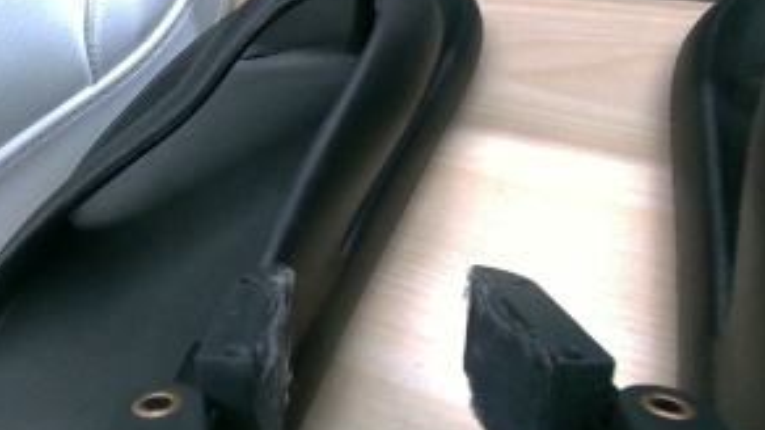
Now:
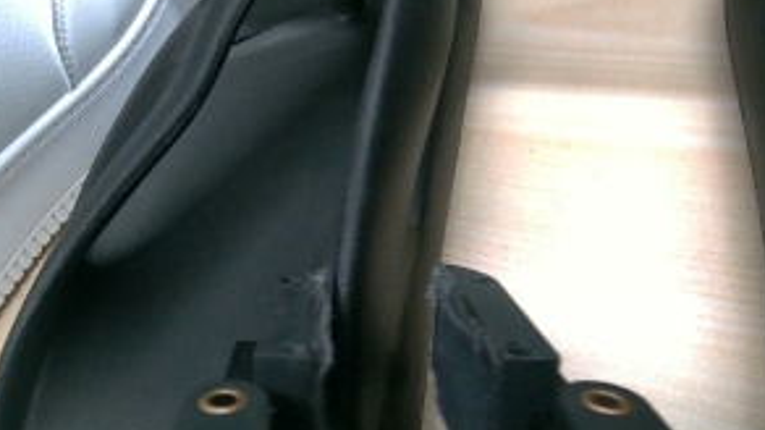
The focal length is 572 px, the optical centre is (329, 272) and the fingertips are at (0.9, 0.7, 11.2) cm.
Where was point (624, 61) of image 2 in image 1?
[586, 124]
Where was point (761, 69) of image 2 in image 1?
[690, 146]
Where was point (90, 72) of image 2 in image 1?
[111, 70]
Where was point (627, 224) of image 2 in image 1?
[571, 263]
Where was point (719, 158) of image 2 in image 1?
[653, 217]
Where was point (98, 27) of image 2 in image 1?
[123, 30]
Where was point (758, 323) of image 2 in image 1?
[668, 357]
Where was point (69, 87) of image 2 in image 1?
[90, 81]
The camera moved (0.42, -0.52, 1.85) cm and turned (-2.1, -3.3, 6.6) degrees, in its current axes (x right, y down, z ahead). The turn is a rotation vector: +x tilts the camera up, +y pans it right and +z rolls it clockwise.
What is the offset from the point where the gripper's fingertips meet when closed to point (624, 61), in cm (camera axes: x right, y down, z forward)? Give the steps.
Match in image 1: (586, 124)
Lens distortion: small, but the parallax is too slight for a reliable depth
Estimated depth ≈ 16.9 cm
Right of the camera = (x − centre x) × depth / focal length = (624 − 329) × 16.9 / 572 = 8.7 cm
Down from the camera = (y − centre y) × depth / focal length = (61 − 272) × 16.9 / 572 = -6.2 cm
From the fingertips = (right, down, depth) − fingertips = (8.7, -6.2, 16.9) − (0.9, 0.7, 11.2) = (7.8, -6.9, 5.7) cm
Between the fingers? no
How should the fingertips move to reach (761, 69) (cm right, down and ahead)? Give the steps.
Match in image 1: (690, 146)
Lens distortion: small
Corrected for the turn = (690, 146) rotated by (2.1, 3.3, -6.6) degrees = (723, 74)
Shift in x = 723 − 761 = -38 px
Pixels from centre = 723 − 329 = 394 px
Depth = (focal length × move right − pixels from centre × move ahead) / shift = (572 × 0.42 − 394 × 1.85) / (-38) = (240.24 − 728.9) / (-38) = -488.66 / (-38) = 12.9 cm
Right of the camera ≈ 9.9 cm
Down from the camera ≈ -4.6 cm
From the fingertips = (right, down, depth) − fingertips = (9.9, -4.6, 12.9) − (0.9, 0.7, 11.2) = (9.0, -5.3, 1.7) cm
Between the fingers? no
